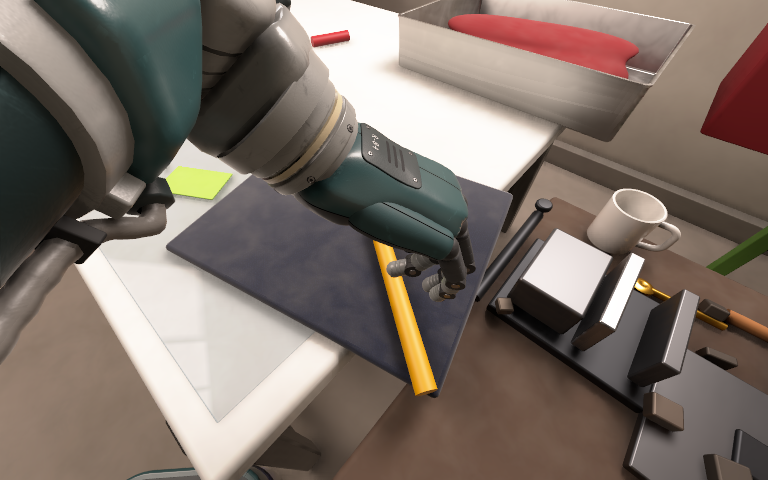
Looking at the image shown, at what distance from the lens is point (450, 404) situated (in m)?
0.394

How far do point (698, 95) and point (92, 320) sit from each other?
2671 mm

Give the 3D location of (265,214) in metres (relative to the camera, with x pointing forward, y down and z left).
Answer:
(0.510, -0.043, 0.200)

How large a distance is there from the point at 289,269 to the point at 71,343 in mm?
1304

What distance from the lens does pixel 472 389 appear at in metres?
0.405

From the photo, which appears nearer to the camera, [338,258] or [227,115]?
[227,115]

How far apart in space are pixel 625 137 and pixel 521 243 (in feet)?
5.108

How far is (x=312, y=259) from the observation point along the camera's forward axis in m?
0.453

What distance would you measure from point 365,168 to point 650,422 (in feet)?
1.561

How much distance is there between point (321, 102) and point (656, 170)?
6.651ft

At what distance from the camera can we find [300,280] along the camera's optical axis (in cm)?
43.1

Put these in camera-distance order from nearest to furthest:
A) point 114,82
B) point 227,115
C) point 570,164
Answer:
point 114,82
point 227,115
point 570,164

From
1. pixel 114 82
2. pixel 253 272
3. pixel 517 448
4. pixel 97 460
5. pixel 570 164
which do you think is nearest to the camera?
pixel 114 82

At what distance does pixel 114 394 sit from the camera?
1034 mm

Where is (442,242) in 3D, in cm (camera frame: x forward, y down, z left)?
(17.0, 0.1, -3.3)

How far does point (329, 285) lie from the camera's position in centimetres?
42.6

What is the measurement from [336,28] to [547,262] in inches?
45.38

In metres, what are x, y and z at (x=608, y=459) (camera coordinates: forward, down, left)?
(0.358, 0.260, -0.266)

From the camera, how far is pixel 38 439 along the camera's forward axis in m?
0.954

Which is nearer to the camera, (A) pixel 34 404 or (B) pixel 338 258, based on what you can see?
(B) pixel 338 258

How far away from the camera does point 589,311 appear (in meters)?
0.431

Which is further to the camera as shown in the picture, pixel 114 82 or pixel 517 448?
pixel 517 448

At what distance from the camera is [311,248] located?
0.466 m
